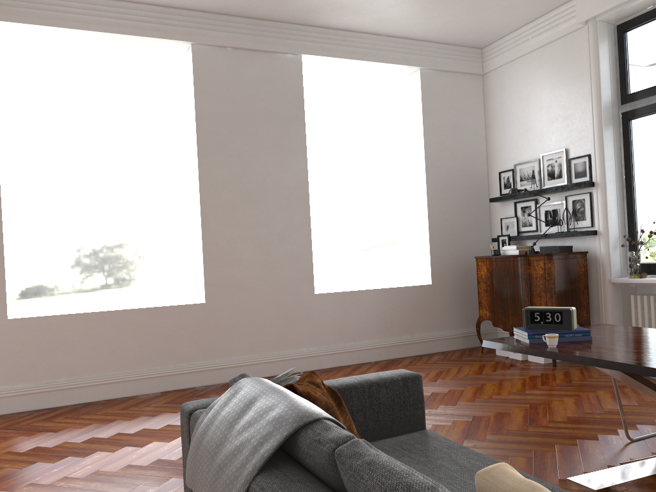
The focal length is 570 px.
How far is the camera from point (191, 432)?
8.01 feet

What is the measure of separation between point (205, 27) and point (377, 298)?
3633 millimetres

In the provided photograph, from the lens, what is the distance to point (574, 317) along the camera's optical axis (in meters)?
3.13

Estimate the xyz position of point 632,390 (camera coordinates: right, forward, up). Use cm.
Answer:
(263, 490, -114)

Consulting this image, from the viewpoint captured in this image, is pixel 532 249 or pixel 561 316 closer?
pixel 561 316

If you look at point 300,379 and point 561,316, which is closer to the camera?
point 300,379

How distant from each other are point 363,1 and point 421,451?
16.5 feet

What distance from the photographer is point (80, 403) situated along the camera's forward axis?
5526 millimetres

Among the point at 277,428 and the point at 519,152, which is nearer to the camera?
the point at 277,428

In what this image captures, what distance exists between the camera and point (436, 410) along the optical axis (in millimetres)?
4593

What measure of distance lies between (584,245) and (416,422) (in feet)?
13.9

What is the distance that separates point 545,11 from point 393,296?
12.4 feet

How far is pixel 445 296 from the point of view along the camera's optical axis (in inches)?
290

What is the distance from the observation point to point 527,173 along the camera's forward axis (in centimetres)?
701

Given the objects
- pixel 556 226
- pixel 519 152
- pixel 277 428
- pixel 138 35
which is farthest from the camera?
pixel 519 152

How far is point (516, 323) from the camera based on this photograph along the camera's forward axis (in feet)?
21.0

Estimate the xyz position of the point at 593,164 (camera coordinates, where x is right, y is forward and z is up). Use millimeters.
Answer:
(2872, 6142, 1010)

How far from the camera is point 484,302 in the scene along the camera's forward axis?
6.94 meters

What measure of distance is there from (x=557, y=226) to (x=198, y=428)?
5.48 meters

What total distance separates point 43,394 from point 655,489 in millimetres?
5037

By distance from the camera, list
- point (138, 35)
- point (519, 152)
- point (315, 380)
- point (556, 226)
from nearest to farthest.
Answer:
1. point (315, 380)
2. point (138, 35)
3. point (556, 226)
4. point (519, 152)

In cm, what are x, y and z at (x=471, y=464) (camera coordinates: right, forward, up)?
(60, 237, -86)

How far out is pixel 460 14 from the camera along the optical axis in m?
6.52
